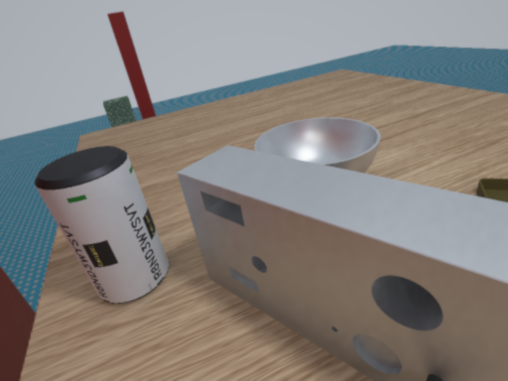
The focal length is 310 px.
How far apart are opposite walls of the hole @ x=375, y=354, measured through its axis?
About 3 centimeters
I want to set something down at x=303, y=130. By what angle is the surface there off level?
About 76°
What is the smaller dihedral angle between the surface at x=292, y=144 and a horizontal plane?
About 63°
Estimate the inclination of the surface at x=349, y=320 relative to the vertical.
About 0°
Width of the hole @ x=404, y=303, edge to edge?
About 3 centimeters
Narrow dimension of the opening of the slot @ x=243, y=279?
About 1 centimeter
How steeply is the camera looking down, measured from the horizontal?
About 30°
